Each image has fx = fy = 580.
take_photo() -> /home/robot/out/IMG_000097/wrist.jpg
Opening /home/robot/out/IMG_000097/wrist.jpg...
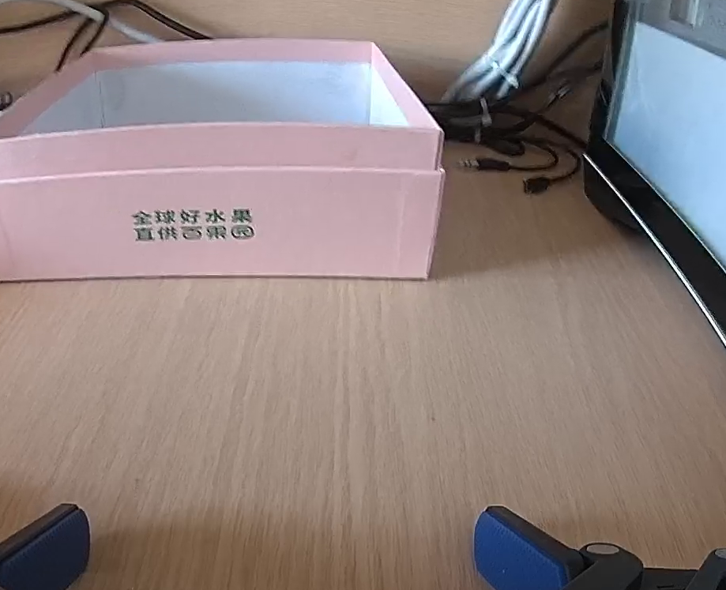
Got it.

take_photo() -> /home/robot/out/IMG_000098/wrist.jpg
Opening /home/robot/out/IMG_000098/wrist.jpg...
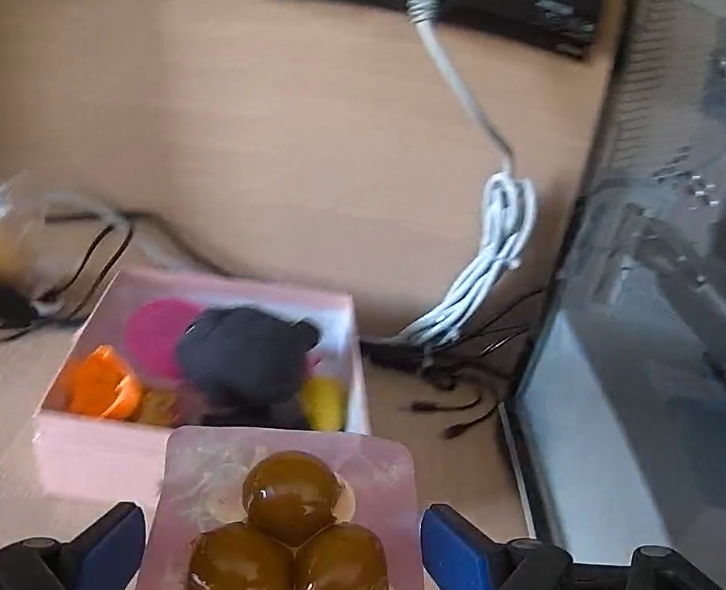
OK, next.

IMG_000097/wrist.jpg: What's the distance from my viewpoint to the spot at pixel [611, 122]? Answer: about 0.336 m
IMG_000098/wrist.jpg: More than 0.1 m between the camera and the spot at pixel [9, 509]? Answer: yes
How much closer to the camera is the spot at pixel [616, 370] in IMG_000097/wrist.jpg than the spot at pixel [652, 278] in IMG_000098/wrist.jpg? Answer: 0.202 m
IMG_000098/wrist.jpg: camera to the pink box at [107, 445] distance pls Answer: about 0.289 m
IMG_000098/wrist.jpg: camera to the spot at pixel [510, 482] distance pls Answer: about 0.419 m
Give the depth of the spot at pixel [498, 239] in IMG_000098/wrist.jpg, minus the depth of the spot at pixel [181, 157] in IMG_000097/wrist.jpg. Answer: 0.237 m
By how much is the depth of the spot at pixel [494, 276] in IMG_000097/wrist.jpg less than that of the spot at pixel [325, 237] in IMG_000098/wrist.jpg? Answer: 0.231 m
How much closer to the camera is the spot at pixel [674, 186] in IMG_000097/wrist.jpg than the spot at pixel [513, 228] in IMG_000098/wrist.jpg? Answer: 0.165 m
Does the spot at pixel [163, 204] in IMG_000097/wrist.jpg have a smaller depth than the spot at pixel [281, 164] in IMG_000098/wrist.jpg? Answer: yes
